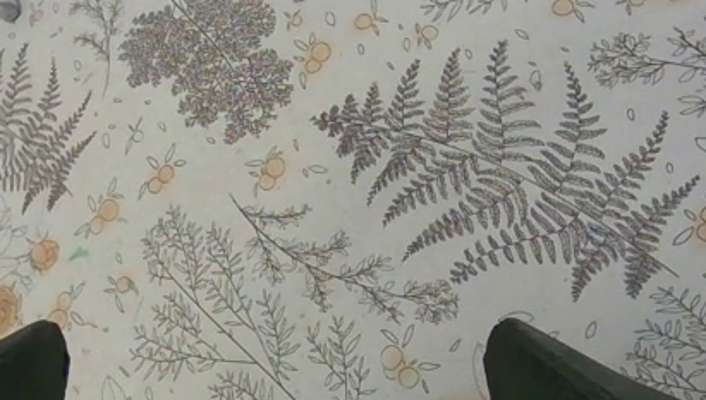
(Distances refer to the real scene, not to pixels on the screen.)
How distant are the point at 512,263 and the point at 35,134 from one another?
27.7 cm

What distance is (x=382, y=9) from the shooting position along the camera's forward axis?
35.4 centimetres

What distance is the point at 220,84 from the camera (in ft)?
1.224

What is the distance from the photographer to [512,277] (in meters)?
0.288

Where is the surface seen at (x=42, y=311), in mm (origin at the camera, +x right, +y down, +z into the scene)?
(-160, 57, 364)

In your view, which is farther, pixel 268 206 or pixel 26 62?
pixel 26 62

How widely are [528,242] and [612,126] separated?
0.180ft

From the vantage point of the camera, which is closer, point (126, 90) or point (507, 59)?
point (507, 59)

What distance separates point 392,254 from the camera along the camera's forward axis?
30.8 centimetres

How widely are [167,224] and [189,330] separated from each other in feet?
0.185

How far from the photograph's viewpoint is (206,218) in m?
0.347

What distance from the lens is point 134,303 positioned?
0.346m

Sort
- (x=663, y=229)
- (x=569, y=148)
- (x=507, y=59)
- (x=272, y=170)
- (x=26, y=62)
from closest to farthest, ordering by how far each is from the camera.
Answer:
(x=663, y=229)
(x=569, y=148)
(x=507, y=59)
(x=272, y=170)
(x=26, y=62)

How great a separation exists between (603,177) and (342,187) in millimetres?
105

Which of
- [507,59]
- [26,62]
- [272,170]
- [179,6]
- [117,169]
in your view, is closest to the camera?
[507,59]

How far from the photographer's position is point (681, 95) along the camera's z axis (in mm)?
291

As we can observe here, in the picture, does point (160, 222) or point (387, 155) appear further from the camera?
point (160, 222)

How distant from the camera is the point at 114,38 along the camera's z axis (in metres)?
0.414

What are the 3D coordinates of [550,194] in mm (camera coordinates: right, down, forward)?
(75, -2, 295)

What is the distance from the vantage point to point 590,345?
0.270m

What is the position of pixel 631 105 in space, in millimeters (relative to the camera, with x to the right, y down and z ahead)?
(105, -35, 296)

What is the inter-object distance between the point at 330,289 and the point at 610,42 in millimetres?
149

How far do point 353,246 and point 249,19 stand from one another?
0.140 m
